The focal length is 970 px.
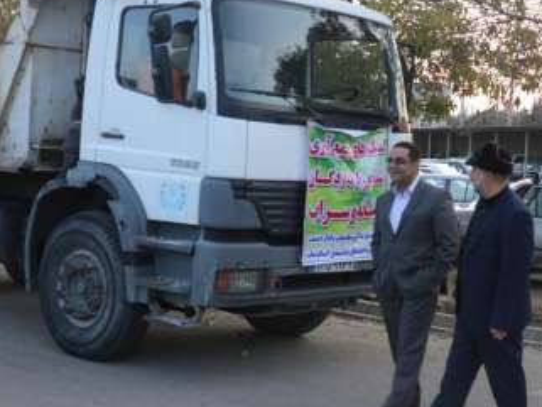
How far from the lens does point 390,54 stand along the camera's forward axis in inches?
316

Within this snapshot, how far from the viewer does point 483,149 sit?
221 inches

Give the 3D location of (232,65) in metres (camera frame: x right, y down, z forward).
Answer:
(-0.27, -0.97, 6.87)

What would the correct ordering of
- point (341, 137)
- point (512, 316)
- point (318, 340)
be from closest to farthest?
point (512, 316), point (341, 137), point (318, 340)

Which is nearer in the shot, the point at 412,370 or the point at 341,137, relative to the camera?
the point at 412,370

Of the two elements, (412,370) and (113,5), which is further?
(113,5)

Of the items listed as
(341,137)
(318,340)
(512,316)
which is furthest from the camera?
(318,340)

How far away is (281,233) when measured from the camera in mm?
7032

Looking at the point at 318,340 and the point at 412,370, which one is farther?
the point at 318,340

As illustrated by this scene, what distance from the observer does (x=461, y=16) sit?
403 inches

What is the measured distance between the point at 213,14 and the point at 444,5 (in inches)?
160

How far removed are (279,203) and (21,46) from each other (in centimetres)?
290

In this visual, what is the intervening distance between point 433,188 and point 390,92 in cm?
202

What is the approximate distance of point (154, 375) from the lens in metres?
7.36

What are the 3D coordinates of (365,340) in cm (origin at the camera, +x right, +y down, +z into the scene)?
(89, 129, 915)

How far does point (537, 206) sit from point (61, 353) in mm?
7849

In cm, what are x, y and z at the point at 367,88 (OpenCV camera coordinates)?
(76, -91, 773)

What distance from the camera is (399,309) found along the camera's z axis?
20.7 ft

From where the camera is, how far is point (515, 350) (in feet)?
17.8

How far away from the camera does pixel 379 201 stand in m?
6.38

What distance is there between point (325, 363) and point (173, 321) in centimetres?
164

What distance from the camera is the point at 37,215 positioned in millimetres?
8141

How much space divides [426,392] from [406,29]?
4.50m
